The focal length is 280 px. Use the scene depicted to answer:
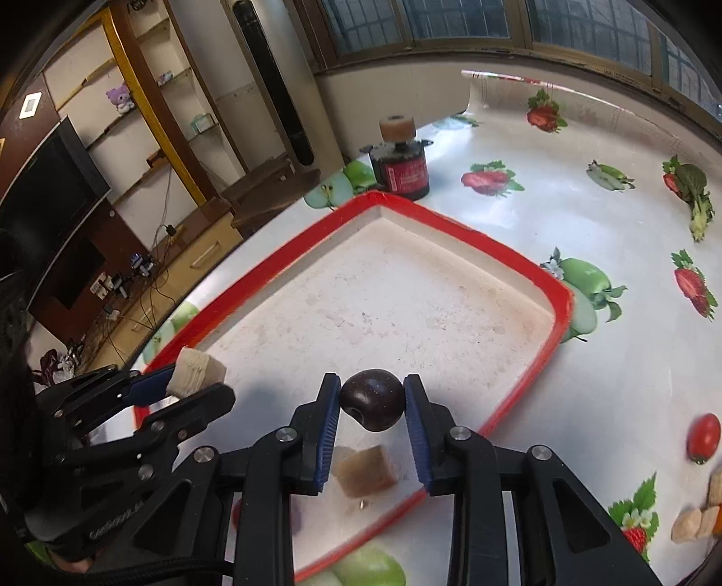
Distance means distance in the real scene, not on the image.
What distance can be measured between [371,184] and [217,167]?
1.862m

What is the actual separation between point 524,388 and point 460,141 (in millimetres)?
368

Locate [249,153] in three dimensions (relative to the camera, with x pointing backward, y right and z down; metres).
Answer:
(-1.624, -0.851, -1.124)

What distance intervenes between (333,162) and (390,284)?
1.904m

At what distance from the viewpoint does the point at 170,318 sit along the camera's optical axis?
0.793ft

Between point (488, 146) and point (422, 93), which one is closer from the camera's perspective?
point (488, 146)

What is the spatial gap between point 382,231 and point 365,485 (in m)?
0.210

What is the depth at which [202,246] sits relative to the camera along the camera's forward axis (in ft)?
4.653

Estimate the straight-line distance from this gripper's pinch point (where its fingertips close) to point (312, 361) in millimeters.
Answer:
70

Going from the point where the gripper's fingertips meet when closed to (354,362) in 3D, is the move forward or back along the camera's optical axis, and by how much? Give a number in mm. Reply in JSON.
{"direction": "forward", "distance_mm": 50}

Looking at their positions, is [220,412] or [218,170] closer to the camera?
[220,412]

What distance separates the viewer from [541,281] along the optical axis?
6.14 inches

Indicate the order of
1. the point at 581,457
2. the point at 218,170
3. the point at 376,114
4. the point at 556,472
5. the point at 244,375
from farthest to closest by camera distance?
the point at 218,170, the point at 376,114, the point at 244,375, the point at 581,457, the point at 556,472

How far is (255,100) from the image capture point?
1.439 meters

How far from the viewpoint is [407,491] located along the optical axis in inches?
4.94

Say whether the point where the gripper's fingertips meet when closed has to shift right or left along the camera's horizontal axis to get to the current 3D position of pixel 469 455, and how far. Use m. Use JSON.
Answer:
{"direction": "right", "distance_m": 0.028}

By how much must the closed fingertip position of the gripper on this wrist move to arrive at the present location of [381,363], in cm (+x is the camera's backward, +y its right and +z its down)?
(-4.5, 0.8, -0.3)

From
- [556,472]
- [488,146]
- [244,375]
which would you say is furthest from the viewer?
[488,146]

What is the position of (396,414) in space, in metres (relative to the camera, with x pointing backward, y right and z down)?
(-0.114, 0.012, 0.045)

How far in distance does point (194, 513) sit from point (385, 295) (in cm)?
18.2

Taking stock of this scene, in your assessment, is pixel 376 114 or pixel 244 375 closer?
pixel 244 375

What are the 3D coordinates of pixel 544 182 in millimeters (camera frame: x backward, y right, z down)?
(-250, 205, -149)

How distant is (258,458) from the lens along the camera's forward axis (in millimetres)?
66

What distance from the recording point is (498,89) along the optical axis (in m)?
0.335

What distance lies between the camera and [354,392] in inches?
4.48

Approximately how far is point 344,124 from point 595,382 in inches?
83.63

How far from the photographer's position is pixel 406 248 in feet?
0.753
